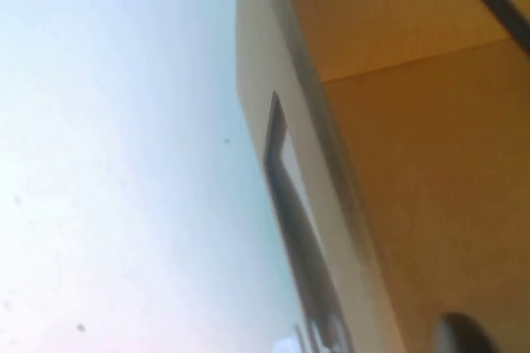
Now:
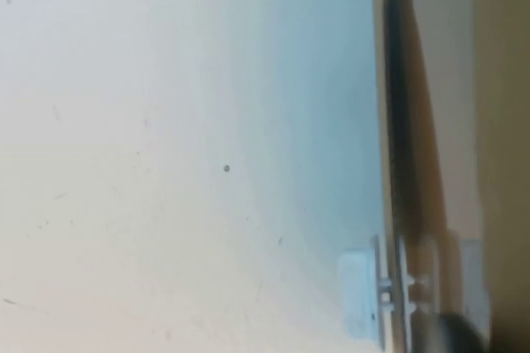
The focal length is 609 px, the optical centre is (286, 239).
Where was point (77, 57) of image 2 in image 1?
out of view
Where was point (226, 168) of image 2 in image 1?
[84, 327]
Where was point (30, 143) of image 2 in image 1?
out of view
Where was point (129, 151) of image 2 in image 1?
out of view
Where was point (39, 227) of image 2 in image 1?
out of view
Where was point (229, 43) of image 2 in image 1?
[74, 230]
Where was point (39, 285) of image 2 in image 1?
out of view
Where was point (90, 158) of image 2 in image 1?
out of view
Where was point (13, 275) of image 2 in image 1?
out of view
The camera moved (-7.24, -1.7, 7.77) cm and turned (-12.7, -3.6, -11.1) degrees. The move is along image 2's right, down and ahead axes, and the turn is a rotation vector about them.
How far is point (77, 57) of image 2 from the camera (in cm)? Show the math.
In image 1: out of view, so can't triangulate
Depth ≈ 31.0 cm
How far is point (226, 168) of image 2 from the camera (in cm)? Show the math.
In image 1: (84, 327)
Lens distortion: small
Without the rotation = (84, 327) rotated by (12.7, 3.6, 11.1) degrees = (126, 156)
Shift in x = 126 - 226 = -100 px
Pixels from centre = 126 - 286 = -160 px
Depth = (focal length · move right - pixels from centre · move ahead) / shift = (609 · (-7.24) - (-160) · 7.77) / (-100) = (-4409.16 - (-1243.2)) / (-100) = -3165.96 / (-100) = 31.7 cm
